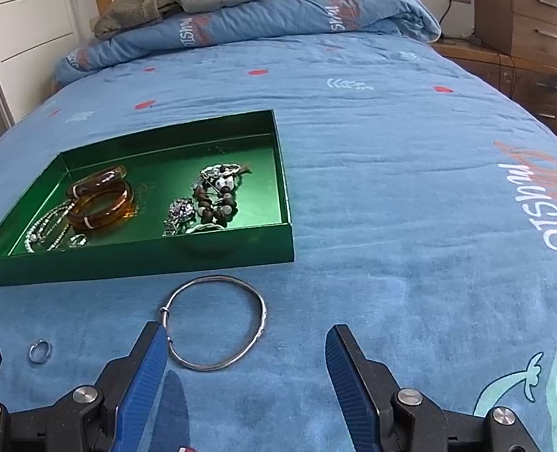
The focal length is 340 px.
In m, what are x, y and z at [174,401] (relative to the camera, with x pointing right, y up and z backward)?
(-0.056, -0.097, -0.164)

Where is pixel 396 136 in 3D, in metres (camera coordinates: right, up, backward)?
(0.145, 0.109, -0.388)

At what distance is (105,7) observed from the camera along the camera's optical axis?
4.583ft

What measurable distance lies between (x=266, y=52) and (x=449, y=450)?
3.200 ft

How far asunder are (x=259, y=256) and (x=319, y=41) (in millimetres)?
969

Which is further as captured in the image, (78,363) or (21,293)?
(21,293)

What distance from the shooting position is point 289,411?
158 mm

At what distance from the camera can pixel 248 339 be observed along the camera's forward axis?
19.3 cm

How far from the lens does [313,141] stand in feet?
1.272

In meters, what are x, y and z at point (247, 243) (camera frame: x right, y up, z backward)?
(-0.021, -0.012, -0.227)

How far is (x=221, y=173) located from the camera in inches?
12.73

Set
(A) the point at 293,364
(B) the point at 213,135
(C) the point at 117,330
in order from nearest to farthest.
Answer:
(A) the point at 293,364 < (C) the point at 117,330 < (B) the point at 213,135

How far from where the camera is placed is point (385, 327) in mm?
192

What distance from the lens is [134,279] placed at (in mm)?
237

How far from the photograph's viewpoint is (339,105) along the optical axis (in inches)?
19.07

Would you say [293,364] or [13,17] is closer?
[293,364]

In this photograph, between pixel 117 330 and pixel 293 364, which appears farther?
pixel 117 330

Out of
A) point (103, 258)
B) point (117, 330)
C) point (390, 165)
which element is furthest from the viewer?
point (390, 165)

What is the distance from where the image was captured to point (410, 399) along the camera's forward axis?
7.5cm

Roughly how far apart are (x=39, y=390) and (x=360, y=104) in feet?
1.697

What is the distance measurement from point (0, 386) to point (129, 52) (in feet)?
4.321

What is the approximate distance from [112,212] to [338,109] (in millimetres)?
341

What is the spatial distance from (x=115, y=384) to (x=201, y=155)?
0.333 metres
